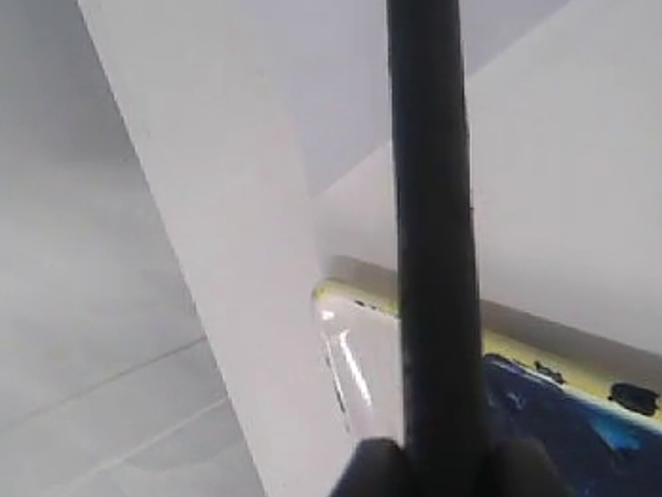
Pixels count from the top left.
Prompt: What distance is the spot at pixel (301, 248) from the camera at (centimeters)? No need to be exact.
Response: Approx. 44 cm

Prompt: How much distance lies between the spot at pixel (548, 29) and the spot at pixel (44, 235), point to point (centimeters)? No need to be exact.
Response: Approx. 49 cm

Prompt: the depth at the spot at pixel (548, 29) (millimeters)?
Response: Approx. 226 mm

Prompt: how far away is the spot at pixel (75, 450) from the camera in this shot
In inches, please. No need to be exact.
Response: Approx. 27 in

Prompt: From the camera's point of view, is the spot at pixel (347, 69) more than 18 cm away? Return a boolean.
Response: True

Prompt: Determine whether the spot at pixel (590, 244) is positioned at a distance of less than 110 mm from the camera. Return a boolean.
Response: False

